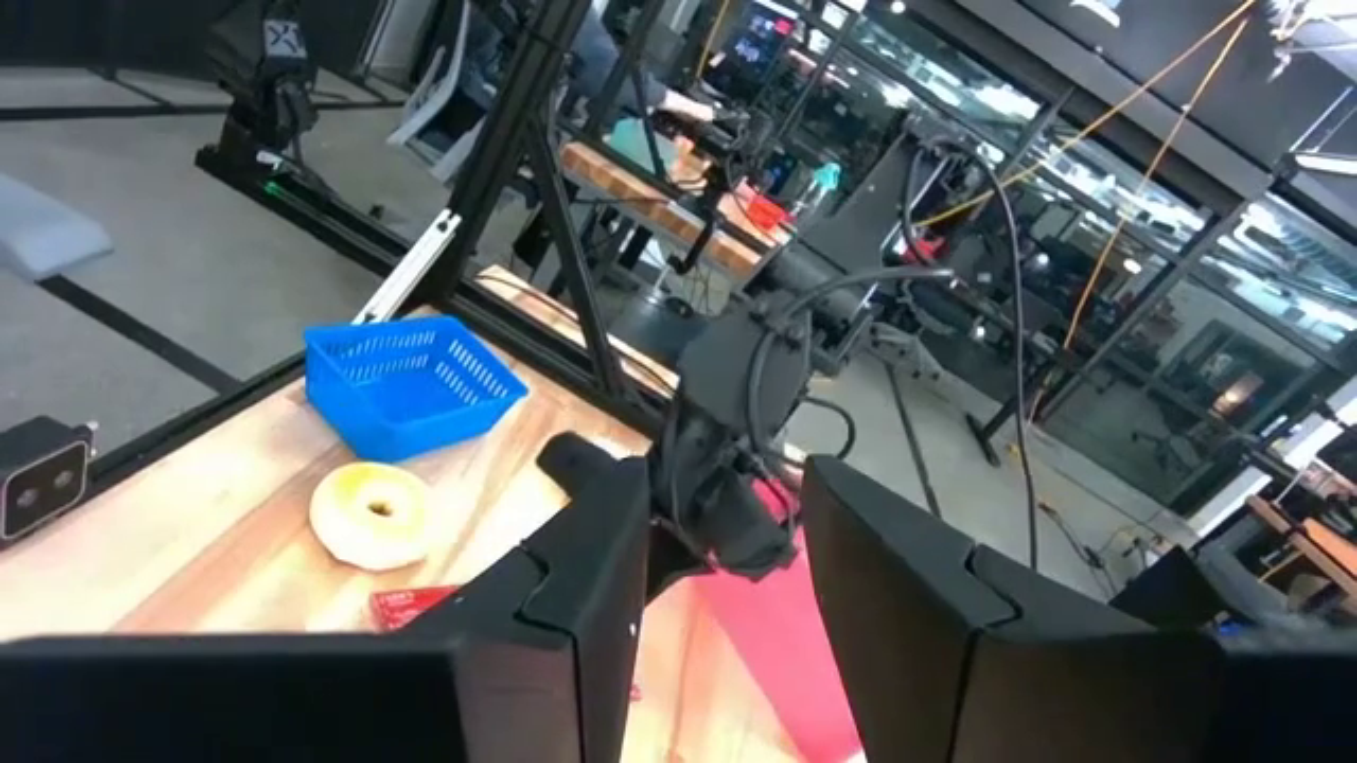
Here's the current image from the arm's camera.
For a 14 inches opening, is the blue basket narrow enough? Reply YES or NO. YES.
